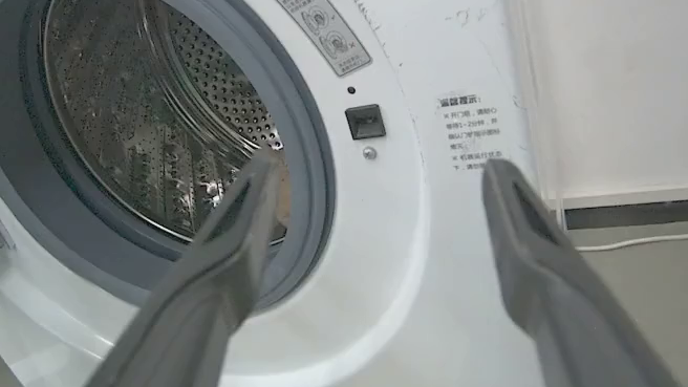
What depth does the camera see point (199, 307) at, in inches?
Around 3.0 in
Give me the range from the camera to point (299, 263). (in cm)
Around 40.4 cm
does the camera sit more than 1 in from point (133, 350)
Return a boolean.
True
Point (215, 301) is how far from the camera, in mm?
Around 79 mm
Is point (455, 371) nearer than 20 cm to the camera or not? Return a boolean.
False
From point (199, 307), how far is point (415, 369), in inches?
Around 13.8 in
